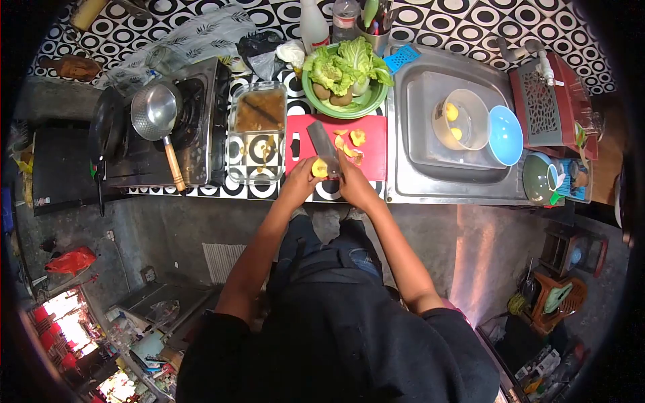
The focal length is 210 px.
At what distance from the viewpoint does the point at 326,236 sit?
1.421 meters

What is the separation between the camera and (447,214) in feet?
4.355

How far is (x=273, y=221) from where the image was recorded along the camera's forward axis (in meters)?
0.444

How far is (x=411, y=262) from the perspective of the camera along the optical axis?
376 millimetres

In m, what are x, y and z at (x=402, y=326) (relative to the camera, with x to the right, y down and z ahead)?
(0.118, 0.190, 0.237)

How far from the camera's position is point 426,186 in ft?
1.786

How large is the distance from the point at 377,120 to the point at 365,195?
0.784ft

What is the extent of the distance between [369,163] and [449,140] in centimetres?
22.9

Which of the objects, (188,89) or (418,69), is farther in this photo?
(418,69)

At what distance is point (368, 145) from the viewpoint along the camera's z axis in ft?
1.792

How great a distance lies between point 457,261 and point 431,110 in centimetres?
146.0

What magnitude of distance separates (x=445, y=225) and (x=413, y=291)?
4.052ft

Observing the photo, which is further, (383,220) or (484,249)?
(484,249)

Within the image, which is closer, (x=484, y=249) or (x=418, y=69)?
(x=418, y=69)

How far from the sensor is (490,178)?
51.8 centimetres

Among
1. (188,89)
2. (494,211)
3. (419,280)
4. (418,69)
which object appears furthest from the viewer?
(494,211)

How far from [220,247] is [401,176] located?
1495 mm

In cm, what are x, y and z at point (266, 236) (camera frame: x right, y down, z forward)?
(-11.7, 9.0, 42.9)

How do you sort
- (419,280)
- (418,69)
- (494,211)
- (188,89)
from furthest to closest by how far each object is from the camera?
(494,211) > (418,69) > (188,89) > (419,280)

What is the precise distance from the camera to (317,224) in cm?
139.4

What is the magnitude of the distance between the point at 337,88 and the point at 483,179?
0.534m

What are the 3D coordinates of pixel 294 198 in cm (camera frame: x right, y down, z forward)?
(-6.2, 0.7, 47.2)

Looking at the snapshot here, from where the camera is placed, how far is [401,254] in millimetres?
386
